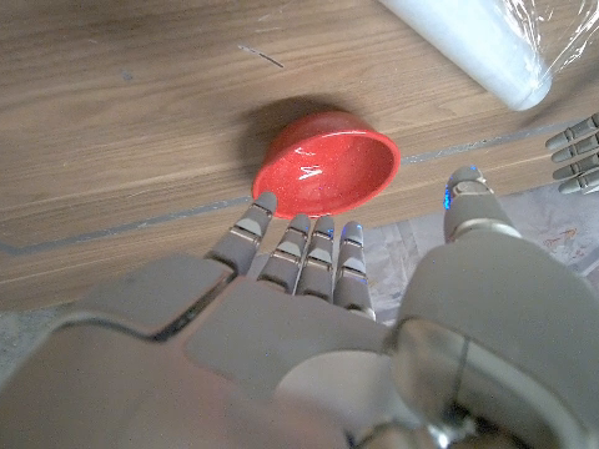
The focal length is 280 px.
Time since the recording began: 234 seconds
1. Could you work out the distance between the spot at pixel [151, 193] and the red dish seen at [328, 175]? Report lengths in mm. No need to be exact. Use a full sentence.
In the real scene, the spot at pixel [151, 193] and the red dish seen at [328, 175] are separated by 214 mm, point to point.
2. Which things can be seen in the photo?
A shiny red bowl, a wooden surface, a pale roll with clear plastic film, and metallic robot hands are in view.
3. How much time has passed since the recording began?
234 seconds have passed since the recording began.
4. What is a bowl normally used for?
A bowl is normally used for holding food or liquids.
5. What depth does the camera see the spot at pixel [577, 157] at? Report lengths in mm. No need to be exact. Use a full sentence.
The camera is separated from the spot at pixel [577, 157] by 353 mm.
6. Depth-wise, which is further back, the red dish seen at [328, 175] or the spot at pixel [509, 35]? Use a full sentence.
Between the red dish seen at [328, 175] and the spot at pixel [509, 35], the more distant from the lens is the red dish seen at [328, 175].
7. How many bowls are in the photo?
One bowl
